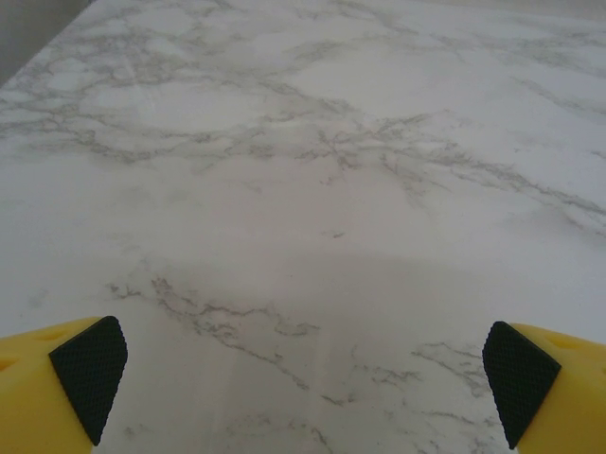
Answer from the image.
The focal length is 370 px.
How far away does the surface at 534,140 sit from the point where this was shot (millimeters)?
238
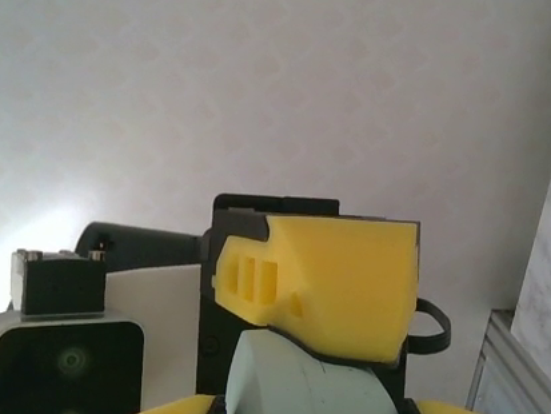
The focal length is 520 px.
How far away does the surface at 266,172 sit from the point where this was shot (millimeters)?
699
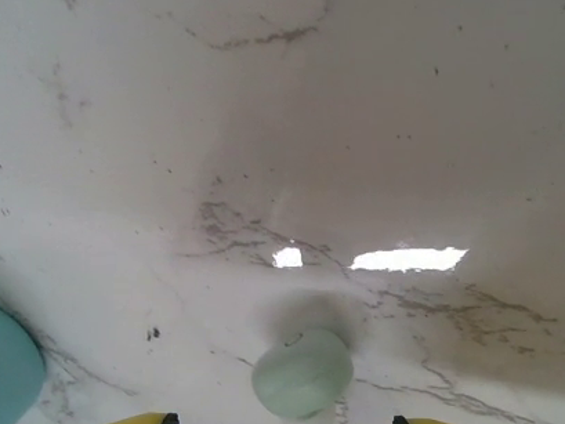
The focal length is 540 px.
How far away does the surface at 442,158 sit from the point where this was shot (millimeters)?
83
